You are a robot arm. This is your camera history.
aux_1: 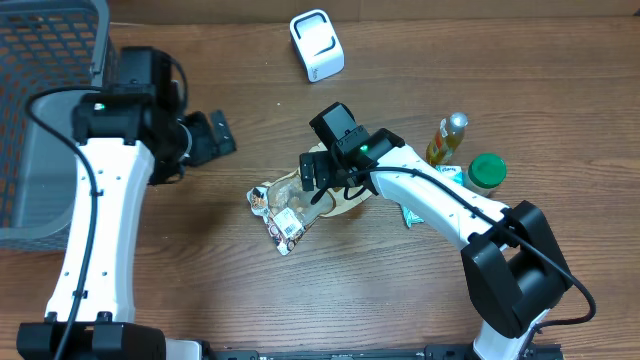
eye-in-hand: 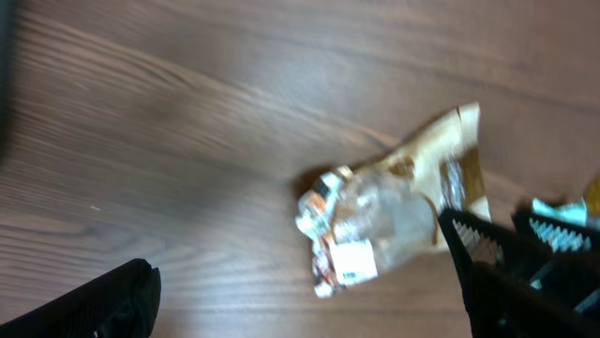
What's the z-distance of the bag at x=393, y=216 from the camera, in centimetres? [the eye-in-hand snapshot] 30.4 cm from the camera.
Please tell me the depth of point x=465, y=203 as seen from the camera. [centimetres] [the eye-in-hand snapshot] About 32.3 cm.
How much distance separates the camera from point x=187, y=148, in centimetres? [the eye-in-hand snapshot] I'd estimate 27.6 cm.
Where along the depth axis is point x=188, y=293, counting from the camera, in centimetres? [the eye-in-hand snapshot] Somewhere near 30.8 cm.
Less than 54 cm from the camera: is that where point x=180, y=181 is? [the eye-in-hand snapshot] Yep.
